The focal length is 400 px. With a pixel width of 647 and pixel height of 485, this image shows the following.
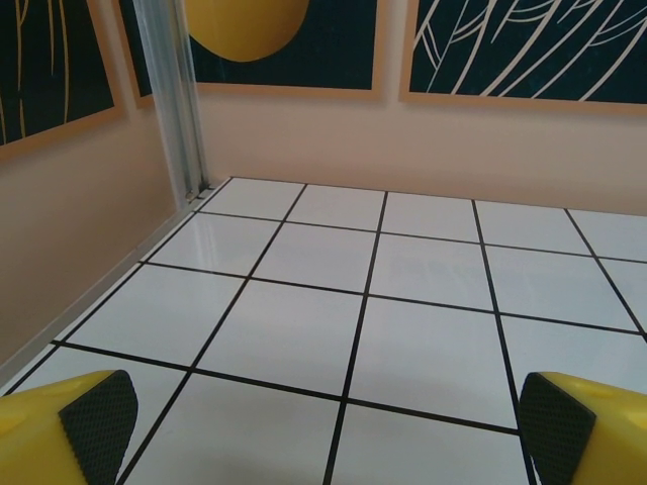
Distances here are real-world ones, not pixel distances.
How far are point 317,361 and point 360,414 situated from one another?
0.046 meters

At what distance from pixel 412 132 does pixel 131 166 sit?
31.4 cm

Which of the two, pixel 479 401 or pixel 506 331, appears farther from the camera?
pixel 506 331

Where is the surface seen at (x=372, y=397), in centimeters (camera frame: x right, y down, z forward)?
(3.0, 9.1, 23.8)

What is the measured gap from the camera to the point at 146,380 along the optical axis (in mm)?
247

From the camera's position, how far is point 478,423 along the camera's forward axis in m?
0.223

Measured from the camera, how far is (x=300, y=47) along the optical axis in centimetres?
44.1

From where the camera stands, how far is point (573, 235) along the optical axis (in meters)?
0.395

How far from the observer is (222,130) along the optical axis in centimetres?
50.9

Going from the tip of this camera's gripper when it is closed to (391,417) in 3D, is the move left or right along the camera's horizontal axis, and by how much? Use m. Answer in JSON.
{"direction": "right", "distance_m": 0.038}

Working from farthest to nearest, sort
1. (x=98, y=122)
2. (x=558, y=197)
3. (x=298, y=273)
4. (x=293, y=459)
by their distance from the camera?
(x=558, y=197) → (x=98, y=122) → (x=298, y=273) → (x=293, y=459)

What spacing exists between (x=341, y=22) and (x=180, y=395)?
0.388 m

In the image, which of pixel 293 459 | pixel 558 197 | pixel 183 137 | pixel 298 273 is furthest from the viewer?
pixel 183 137

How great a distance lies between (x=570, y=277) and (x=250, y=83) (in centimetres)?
39.3

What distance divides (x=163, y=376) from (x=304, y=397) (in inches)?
3.58

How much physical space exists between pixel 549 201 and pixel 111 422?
19.44 inches

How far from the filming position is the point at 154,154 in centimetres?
46.6

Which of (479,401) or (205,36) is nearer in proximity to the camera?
(479,401)

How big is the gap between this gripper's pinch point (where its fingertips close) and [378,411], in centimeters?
15.3

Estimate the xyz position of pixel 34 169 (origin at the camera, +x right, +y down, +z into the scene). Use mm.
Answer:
(-230, -61, 317)

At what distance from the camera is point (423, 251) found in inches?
14.68

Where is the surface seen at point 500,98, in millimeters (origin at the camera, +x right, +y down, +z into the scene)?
(191, -156, 422)

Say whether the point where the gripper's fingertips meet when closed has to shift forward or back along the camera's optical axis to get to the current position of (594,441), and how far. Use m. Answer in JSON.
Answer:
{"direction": "back", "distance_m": 0.024}

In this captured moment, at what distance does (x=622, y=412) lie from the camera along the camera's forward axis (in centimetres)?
6.9

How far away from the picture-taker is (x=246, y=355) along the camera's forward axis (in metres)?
0.265

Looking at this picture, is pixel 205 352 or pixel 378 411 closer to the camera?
pixel 378 411

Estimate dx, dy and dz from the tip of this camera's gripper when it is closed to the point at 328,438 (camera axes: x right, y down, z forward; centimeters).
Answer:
(0.2, 7.1, 12.2)
